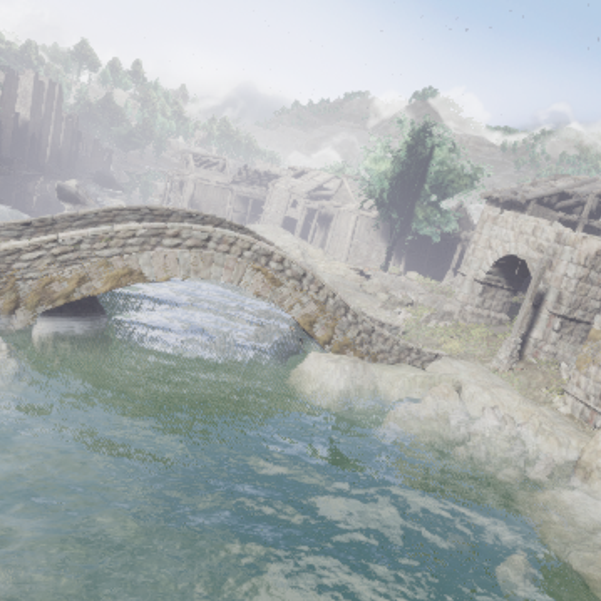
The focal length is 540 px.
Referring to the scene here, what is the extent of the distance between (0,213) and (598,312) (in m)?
38.1

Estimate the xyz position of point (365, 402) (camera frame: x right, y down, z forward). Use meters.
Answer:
(2.40, 3.68, 18.80)

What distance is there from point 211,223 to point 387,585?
15.2 meters

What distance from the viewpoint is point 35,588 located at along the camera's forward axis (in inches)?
352

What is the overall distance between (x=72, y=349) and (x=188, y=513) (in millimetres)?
8202

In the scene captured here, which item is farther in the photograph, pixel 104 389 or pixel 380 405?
pixel 380 405

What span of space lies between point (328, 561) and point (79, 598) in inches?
175

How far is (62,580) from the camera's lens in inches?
362

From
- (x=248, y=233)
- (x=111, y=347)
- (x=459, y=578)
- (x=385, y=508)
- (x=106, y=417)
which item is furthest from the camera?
(x=248, y=233)

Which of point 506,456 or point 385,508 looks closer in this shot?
point 385,508

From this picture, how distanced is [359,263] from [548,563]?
139 ft

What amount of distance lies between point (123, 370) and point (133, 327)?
5.06m

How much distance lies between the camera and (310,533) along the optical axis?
11551 millimetres

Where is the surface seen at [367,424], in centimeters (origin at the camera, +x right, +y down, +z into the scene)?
(228, 414, 1739)

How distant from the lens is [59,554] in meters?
9.71

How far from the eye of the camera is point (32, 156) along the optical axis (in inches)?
3543

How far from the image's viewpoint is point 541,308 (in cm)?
2314

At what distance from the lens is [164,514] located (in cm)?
1141

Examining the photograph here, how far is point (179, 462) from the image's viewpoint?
13.5 metres

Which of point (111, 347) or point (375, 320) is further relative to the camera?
point (375, 320)

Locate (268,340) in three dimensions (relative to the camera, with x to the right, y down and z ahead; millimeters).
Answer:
(-1258, 1877, 24539)

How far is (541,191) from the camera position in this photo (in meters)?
34.6

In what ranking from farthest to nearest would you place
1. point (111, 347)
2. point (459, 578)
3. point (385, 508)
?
1. point (111, 347)
2. point (385, 508)
3. point (459, 578)
